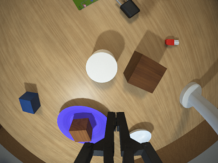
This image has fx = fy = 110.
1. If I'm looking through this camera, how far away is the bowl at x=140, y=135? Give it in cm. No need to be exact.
Roughly 36 centimetres from the viewpoint.
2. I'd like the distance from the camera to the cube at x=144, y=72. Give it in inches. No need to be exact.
Around 8 inches.
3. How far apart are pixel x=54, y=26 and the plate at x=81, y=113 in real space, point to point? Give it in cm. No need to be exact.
25 centimetres
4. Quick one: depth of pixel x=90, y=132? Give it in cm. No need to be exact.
Approximately 31 centimetres.
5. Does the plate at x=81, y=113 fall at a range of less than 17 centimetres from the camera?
No
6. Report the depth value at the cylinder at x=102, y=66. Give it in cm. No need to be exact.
21 centimetres or so.
